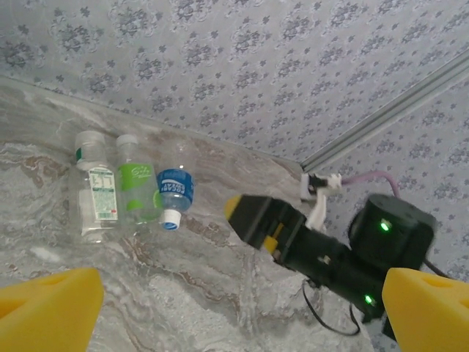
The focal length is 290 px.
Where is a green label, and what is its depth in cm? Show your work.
Pixel: (134, 174)
Edges: (121, 177), (152, 174)
Apparent size = √((152 - 121)² + (177 - 174)²) = 31 px
True size ≈ 4.3 cm
Distance from the camera = focal length × true size / apparent size = 290 × 4.3 / 31 = 40.2 cm
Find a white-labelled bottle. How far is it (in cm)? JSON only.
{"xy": [91, 181], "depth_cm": 36.3}
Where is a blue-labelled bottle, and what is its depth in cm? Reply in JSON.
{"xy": [174, 179], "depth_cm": 45.3}
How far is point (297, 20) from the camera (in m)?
0.478
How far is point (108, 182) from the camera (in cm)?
37.7
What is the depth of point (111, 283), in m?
0.373
